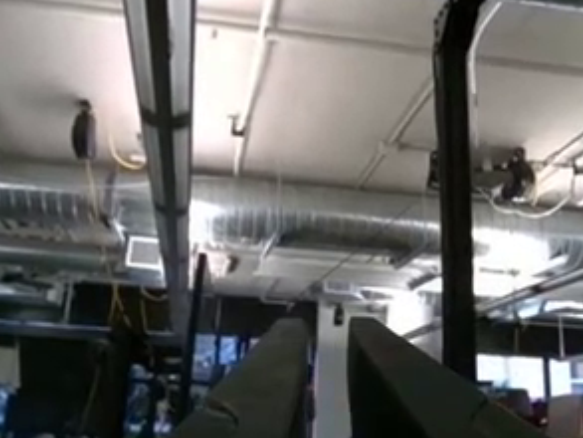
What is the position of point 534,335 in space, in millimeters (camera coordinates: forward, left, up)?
(5538, -2071, -997)

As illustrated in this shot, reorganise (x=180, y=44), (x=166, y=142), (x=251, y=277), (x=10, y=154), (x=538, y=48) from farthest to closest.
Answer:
(x=251, y=277), (x=10, y=154), (x=538, y=48), (x=166, y=142), (x=180, y=44)

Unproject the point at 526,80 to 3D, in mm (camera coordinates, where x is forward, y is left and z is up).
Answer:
(3529, -1264, 746)

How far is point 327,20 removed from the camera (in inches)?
126.42

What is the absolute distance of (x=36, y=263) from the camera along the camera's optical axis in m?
5.557

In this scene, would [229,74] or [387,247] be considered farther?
[387,247]

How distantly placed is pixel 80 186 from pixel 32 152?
0.456 meters

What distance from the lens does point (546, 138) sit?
159.95 inches

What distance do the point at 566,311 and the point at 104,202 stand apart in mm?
3878

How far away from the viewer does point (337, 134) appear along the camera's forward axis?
423.4 centimetres

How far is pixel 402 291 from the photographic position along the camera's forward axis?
18.505 feet

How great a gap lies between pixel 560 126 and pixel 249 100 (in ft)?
6.125

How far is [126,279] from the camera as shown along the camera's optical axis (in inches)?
225.00

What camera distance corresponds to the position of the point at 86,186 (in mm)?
4665

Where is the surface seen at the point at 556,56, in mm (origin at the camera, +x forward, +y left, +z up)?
(3315, -1339, 821)

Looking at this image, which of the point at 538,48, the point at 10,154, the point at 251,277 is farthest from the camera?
the point at 251,277

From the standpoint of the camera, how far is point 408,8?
10.143 feet

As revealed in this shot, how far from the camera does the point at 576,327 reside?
5.605 m

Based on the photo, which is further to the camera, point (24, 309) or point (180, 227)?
point (24, 309)

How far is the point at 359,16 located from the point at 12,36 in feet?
6.151

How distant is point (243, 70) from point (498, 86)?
141.2cm

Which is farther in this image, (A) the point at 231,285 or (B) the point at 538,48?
(A) the point at 231,285

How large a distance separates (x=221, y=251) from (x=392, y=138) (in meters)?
1.950
